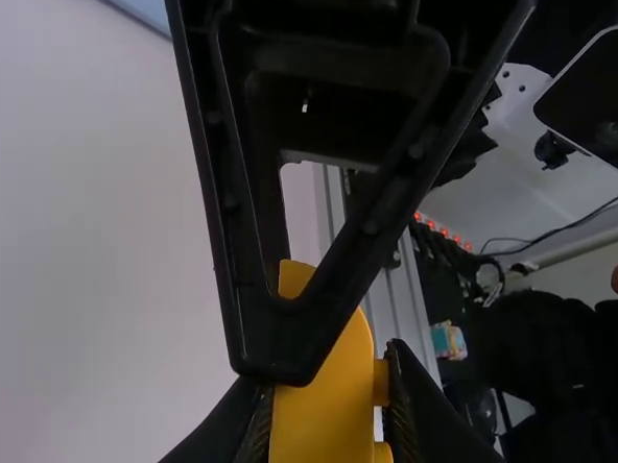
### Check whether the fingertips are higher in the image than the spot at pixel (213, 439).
Yes.

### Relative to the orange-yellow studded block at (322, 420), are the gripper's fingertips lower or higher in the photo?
Higher.

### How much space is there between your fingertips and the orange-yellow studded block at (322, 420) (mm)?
Approximately 18 millimeters.

